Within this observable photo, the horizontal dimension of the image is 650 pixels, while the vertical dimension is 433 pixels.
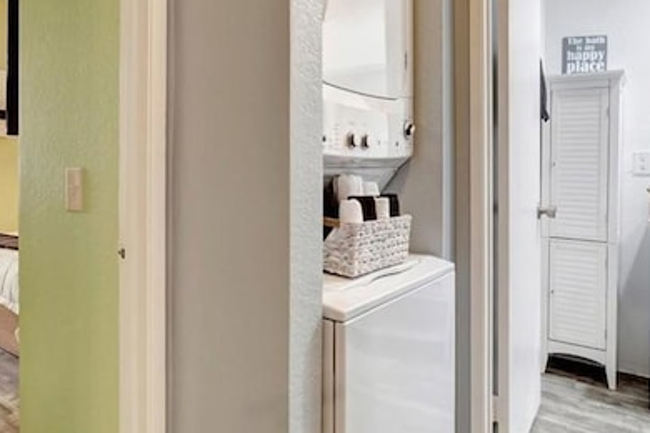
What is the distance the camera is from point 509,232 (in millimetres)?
2002

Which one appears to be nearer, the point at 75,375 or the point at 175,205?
the point at 175,205

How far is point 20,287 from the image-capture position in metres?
1.66

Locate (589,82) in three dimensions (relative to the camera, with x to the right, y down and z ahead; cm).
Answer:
(134, -68, 298)

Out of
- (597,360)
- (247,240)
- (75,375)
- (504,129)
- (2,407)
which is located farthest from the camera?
(597,360)

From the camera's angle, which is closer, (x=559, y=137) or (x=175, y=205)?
(x=175, y=205)

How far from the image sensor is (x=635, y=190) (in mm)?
3191

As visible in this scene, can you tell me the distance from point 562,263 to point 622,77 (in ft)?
3.28

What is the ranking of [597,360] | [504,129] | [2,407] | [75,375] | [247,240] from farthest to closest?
[597,360]
[2,407]
[504,129]
[75,375]
[247,240]

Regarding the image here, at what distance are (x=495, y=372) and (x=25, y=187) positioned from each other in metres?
1.72

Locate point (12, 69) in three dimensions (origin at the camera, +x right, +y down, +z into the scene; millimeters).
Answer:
(-1054, -497, 1773)

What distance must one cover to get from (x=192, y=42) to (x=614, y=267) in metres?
2.61

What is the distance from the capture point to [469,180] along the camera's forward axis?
74.1 inches

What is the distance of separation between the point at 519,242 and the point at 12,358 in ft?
9.15

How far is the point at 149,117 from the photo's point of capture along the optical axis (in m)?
1.21

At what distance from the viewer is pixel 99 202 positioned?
1.38 m

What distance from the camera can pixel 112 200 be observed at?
1339mm

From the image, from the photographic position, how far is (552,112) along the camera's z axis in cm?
315

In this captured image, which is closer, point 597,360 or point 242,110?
point 242,110

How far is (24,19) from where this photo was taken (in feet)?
5.35

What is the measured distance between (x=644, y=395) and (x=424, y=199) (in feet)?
6.34

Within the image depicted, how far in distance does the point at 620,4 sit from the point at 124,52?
297cm

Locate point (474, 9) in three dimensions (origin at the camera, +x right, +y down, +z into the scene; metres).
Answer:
(0.48, -0.67, 1.87)
